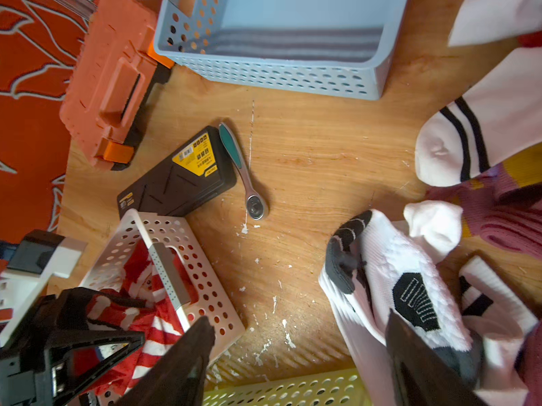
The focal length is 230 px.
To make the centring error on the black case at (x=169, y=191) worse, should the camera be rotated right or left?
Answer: Right.
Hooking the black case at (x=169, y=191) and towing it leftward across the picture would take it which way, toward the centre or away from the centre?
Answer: Away from the centre.
